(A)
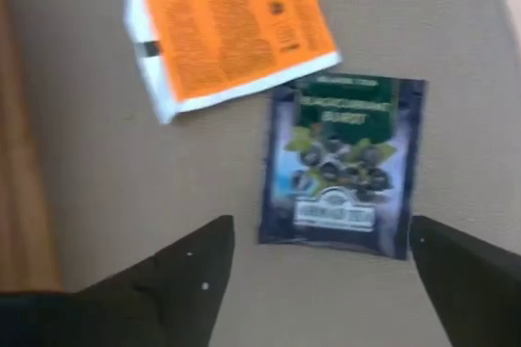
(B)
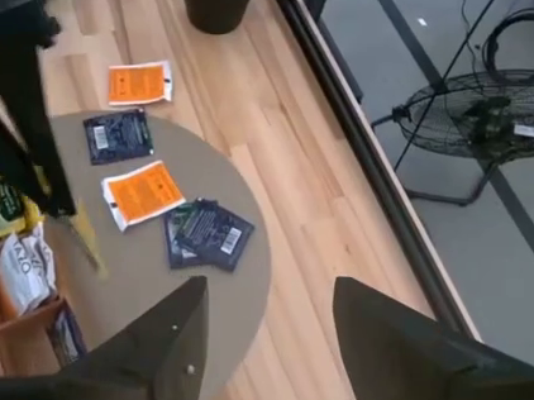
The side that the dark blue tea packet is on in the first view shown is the right.
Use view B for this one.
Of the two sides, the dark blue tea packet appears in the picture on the left.
